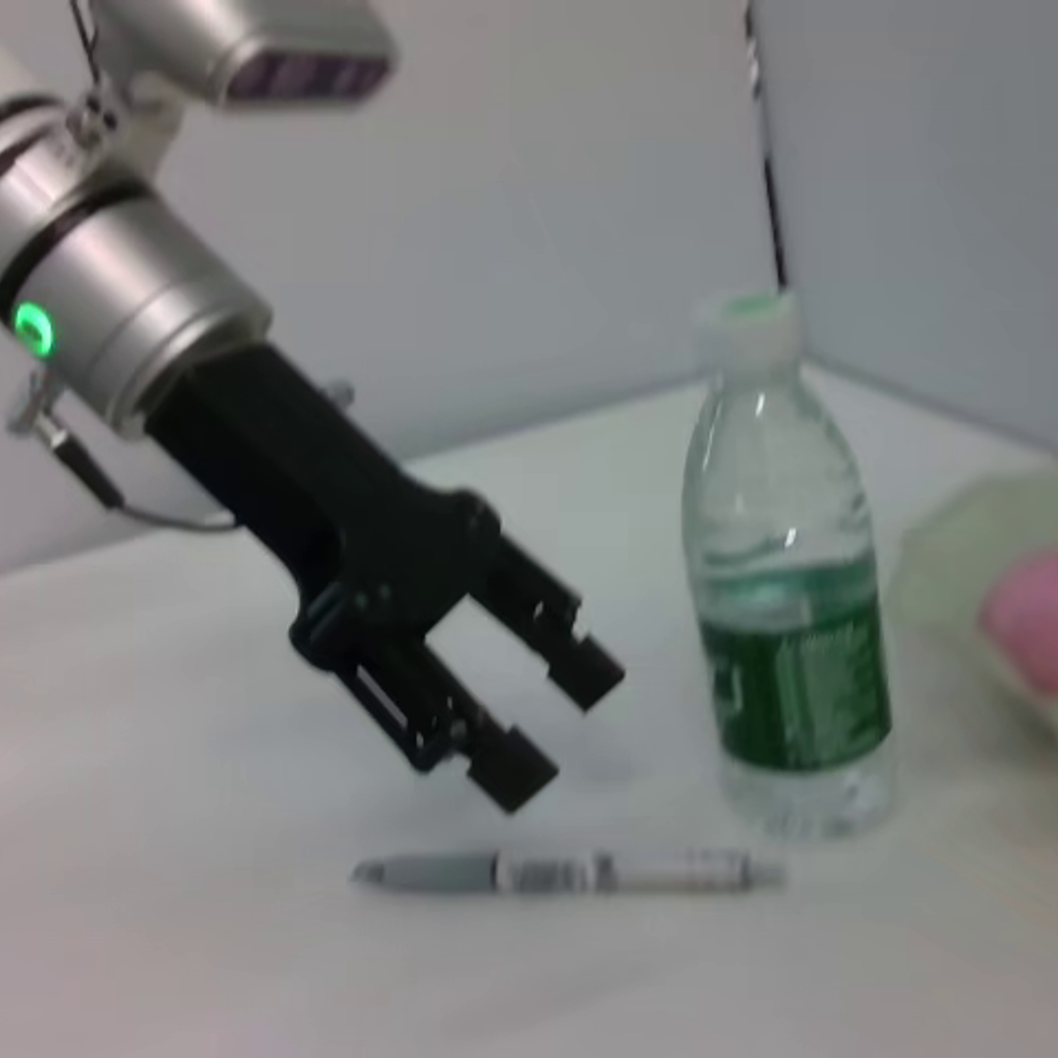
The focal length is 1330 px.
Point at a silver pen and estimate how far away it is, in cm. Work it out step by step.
Position in the image: (563, 873)
Opposite edges: (353, 874), (785, 869)
Apparent span = √((785 - 353)² + (874 - 869)²) = 432 px
Actual span ≈ 14.9 cm
Distance = focal length × actual span / apparent span = 1330 × 14.9 / 432 = 45.9 cm
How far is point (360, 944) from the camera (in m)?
0.432
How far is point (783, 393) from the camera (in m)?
0.396
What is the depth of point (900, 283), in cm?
82.4
